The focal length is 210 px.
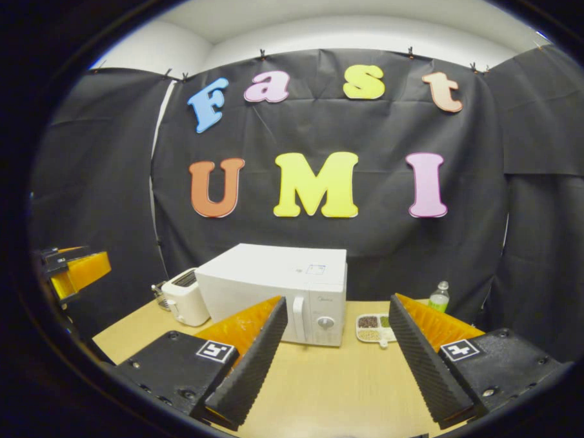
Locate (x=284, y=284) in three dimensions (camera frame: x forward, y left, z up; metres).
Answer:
(0.481, 0.024, -0.179)

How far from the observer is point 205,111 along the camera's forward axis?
34.98 inches

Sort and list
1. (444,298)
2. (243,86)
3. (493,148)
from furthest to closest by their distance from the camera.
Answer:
(243,86) > (493,148) > (444,298)

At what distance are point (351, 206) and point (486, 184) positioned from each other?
65.4cm

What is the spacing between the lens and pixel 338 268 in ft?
1.824

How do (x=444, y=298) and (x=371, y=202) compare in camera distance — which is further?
(x=371, y=202)

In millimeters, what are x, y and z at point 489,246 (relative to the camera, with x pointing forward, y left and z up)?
(616, -907, -152)

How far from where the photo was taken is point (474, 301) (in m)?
0.671

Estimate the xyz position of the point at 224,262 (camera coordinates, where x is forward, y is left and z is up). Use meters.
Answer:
(0.636, 0.225, -0.159)

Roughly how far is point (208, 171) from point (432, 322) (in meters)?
1.053

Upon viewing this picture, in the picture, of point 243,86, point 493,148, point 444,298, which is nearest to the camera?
point 444,298

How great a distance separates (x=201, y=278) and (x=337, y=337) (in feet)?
1.403

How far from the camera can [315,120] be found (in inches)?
32.10

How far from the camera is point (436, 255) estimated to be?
0.726 m

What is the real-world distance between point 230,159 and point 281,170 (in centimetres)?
26.3

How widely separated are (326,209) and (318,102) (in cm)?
56.9

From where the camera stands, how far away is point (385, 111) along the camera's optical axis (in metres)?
0.715

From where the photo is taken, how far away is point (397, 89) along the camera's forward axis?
0.670m

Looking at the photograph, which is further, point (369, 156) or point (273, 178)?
point (273, 178)

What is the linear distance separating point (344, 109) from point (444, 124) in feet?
1.507

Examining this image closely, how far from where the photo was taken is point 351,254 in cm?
84.9

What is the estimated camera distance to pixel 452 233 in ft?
2.258
